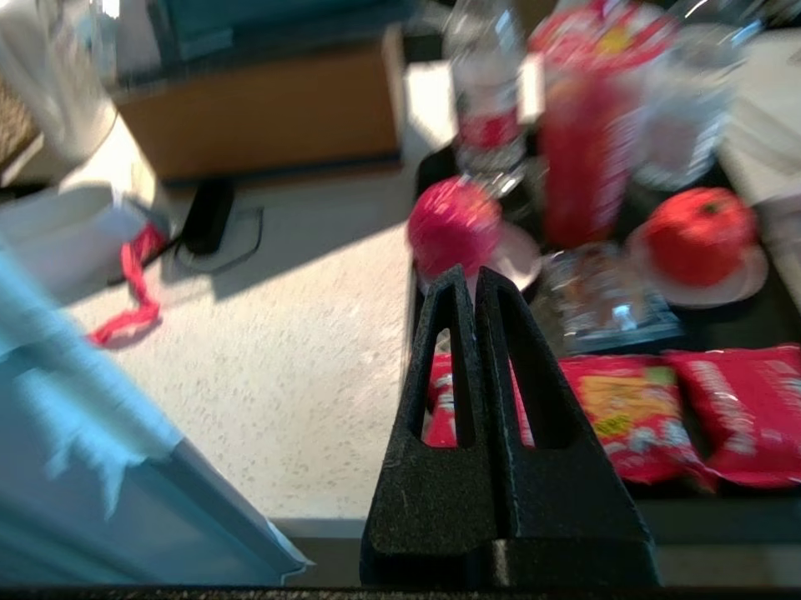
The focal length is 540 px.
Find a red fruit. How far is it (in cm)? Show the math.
Pixel: (701, 226)
Endpoints: (666, 201), (735, 270)
Span in pixels = √((735 - 666)² + (270 - 201)²) = 98 px
Physical span ≈ 7.7 cm
Depth = focal length × physical span / span in pixels = 540 × 7.7 / 98 = 42.4 cm
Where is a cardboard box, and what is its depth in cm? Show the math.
Pixel: (293, 117)
Endpoints: (257, 64), (284, 175)
Span in pixels = √((284 - 257)² + (175 - 64)²) = 114 px
Physical span ≈ 12.3 cm
Depth = focal length × physical span / span in pixels = 540 × 12.3 / 114 = 58.3 cm
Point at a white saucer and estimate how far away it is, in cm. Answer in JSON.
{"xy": [745, 282], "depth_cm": 43.5}
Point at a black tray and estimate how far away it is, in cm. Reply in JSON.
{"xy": [745, 515], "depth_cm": 32.6}
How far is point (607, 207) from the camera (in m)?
0.443
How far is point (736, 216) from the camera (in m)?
0.416
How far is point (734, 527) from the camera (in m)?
0.324
